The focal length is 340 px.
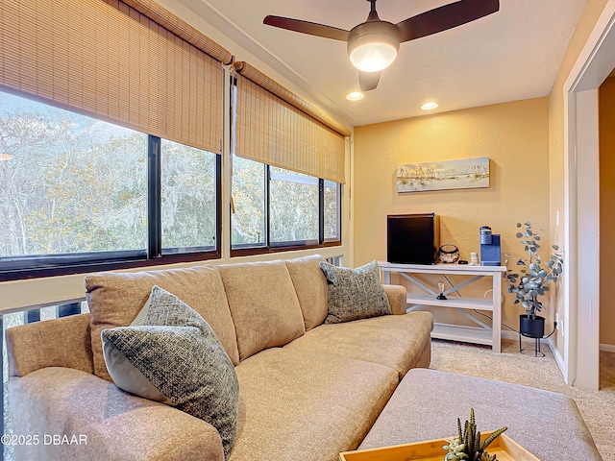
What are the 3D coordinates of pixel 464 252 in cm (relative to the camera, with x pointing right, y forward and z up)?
(173, 370, -24)

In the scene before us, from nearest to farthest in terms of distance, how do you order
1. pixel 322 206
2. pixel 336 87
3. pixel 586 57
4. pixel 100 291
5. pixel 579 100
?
1. pixel 100 291
2. pixel 586 57
3. pixel 579 100
4. pixel 336 87
5. pixel 322 206

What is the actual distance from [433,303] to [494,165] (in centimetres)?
161

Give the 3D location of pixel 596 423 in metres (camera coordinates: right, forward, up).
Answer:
(1.65, 1.92, -1.10)

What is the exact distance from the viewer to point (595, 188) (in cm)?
229

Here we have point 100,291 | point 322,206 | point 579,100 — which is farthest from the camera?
point 322,206

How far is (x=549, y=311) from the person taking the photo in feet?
10.8

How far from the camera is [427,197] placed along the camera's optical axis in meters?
3.89

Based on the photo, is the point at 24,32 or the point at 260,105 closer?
the point at 24,32

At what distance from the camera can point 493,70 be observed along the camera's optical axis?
110 inches

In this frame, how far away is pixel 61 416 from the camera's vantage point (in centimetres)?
92

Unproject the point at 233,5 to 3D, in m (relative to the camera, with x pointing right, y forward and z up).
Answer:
(-0.44, 2.02, 1.36)

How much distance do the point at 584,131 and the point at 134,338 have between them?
2.96 m

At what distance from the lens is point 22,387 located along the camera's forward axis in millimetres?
1059

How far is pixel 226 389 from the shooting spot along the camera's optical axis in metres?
1.03

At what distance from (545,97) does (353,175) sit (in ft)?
6.96

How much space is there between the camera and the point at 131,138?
185 cm

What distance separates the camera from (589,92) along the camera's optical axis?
2.33 metres

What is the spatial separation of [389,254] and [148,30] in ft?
9.55

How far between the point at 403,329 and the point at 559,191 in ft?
6.16

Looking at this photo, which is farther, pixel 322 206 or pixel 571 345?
pixel 322 206

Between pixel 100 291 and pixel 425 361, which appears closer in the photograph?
pixel 100 291

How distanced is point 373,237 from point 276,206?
1.63m
